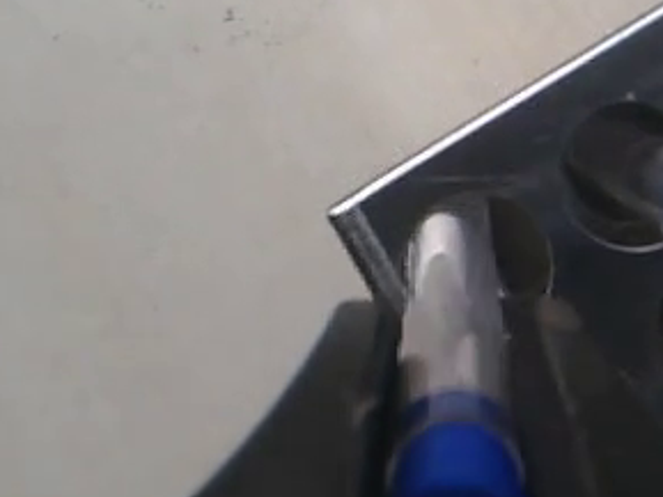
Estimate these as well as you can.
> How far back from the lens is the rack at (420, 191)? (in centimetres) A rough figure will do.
16 centimetres
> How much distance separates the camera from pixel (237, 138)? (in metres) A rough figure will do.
0.26 metres
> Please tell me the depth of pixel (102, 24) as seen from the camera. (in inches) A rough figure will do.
10 inches
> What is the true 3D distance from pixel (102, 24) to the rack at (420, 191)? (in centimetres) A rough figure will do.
13 centimetres
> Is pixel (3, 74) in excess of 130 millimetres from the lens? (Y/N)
Y
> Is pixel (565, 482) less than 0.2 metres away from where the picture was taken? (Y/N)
Y
